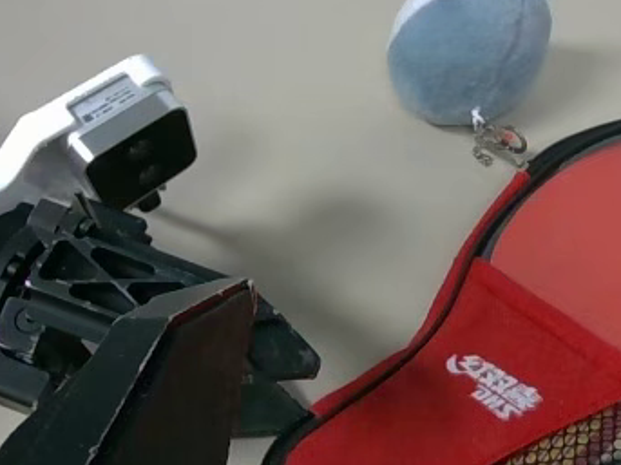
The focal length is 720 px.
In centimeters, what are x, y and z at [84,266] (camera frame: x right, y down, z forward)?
(-6.4, 1.0, 21.6)

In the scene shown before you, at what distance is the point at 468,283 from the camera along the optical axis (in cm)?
25.9

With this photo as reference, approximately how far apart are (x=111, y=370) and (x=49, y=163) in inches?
7.09

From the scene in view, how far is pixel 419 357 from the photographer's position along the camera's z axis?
24.1 centimetres

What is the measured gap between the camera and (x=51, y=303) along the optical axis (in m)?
0.208

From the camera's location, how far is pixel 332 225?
30.7cm

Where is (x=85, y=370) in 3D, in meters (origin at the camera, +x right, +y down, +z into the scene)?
(-0.022, 0.014, 0.074)

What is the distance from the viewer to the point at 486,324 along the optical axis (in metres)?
0.245

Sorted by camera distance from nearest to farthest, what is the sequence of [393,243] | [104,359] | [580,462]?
[104,359], [580,462], [393,243]

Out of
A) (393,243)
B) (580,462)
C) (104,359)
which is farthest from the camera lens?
(393,243)

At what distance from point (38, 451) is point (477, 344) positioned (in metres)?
0.192

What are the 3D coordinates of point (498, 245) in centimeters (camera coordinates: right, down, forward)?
(7.3, 0.5, 27.1)

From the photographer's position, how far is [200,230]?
1.053 feet

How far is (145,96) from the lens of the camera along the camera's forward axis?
24.3 cm

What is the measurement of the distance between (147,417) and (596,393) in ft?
0.594

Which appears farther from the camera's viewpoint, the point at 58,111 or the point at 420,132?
the point at 420,132

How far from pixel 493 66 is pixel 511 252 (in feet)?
0.310

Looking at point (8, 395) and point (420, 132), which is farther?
point (420, 132)

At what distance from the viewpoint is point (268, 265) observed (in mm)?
300

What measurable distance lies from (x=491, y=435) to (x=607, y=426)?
3.5 cm

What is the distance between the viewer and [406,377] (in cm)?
23.6

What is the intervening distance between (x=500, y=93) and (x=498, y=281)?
10.8cm

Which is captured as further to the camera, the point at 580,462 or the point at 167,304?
the point at 580,462
